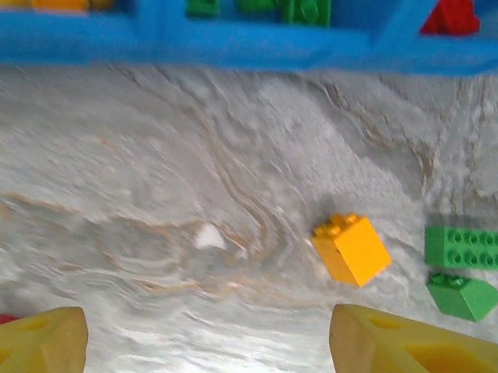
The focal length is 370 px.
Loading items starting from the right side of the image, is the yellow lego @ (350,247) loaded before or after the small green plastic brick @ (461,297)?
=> after
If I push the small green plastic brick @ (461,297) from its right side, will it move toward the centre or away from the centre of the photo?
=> toward the centre
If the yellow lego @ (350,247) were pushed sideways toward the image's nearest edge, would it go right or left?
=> right
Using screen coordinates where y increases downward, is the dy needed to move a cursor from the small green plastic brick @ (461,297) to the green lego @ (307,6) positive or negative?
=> negative
